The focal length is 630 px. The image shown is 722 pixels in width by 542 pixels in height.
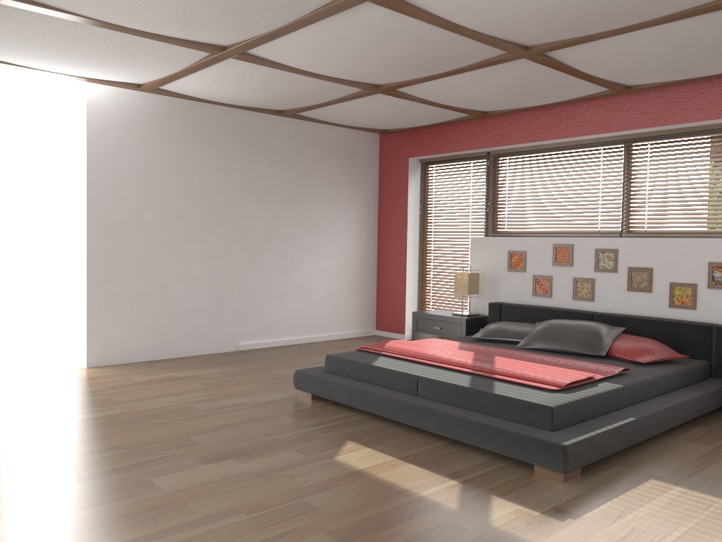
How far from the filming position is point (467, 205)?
267 inches

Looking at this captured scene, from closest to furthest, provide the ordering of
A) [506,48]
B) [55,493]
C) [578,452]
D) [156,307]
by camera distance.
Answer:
[55,493] → [578,452] → [506,48] → [156,307]

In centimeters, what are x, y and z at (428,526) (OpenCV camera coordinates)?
(27, 101, 248)

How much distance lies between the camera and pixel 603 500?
277 centimetres

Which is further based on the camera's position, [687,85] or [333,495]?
[687,85]

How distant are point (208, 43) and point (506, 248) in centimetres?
338

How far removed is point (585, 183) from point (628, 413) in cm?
286

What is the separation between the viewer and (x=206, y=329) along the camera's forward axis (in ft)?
20.1

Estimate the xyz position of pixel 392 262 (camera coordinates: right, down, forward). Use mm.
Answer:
(371, -104, 7400)

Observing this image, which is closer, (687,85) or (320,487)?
(320,487)

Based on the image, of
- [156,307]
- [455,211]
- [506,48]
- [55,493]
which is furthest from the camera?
[455,211]

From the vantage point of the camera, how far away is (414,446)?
3.45 m

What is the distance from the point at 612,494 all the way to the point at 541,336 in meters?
2.11

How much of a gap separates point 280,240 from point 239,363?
1.54m

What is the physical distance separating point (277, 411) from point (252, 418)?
0.21 m

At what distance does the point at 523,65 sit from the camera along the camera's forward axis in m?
4.37

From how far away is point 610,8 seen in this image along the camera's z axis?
3.17 m

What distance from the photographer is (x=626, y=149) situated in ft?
18.0

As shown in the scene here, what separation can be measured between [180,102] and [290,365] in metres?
2.65

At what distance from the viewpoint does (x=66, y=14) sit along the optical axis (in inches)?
138

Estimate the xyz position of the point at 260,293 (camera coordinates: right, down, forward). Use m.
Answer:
(-1.05, 0.23, 6.52)

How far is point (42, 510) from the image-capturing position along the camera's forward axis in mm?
2556

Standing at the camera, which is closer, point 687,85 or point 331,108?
point 687,85
